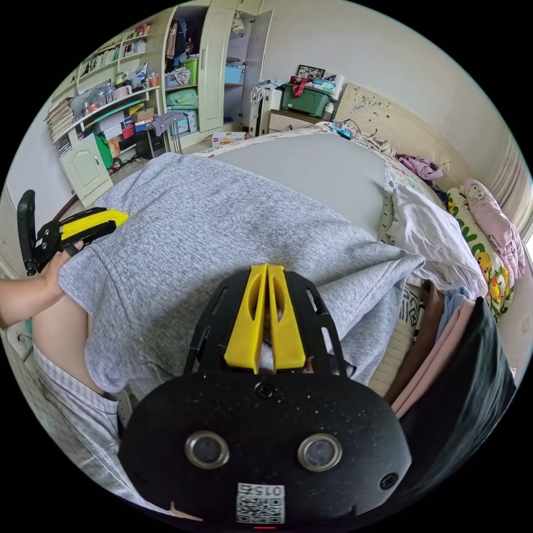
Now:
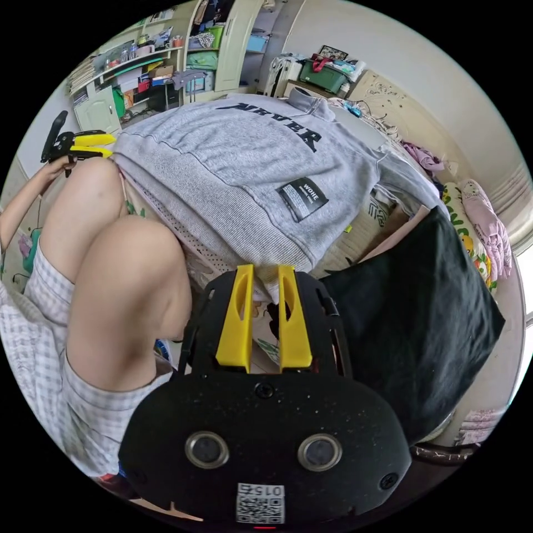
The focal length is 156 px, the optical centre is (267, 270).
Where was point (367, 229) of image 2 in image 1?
[397, 347]
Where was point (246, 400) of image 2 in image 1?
on the gripper
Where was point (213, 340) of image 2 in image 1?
on the gripper
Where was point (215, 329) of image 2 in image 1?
on the gripper
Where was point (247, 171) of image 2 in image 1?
hidden
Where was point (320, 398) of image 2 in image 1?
on the gripper
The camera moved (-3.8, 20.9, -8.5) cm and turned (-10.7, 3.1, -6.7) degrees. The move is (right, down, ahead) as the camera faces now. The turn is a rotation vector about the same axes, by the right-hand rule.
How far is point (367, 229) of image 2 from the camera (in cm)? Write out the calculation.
Match in image 1: (397, 347)
Lens distortion: too large to triangulate
Depth by eye ≈ 30.7 cm
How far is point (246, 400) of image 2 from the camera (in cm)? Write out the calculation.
Match in image 1: it moves with the camera, so can't triangulate
Depth by eye ≈ 4.1 cm
